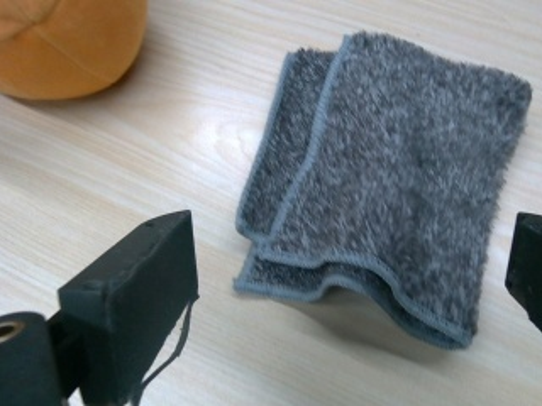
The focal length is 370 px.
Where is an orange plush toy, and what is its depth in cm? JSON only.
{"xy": [48, 49], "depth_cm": 17.4}
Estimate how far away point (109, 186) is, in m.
0.20
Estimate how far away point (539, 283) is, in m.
0.08
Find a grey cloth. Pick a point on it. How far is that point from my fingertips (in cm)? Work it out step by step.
Where the fingertips would meet: pixel (347, 224), depth ≈ 11.2 cm
Grey cloth: pixel (397, 122), depth ≈ 17.9 cm
Ahead = object depth - fingertip depth = 17.9 - 11.2 = 6.7 cm
Right of the fingertips ≈ 3.0 cm
Down from the fingertips ≈ -4.6 cm
Straight-line distance = sqrt(ahead^2 + right^2 + down^2) = sqrt(6.7^2 + 3.0^2 + (-4.6)^2) = 8.7 cm
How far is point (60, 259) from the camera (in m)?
0.19
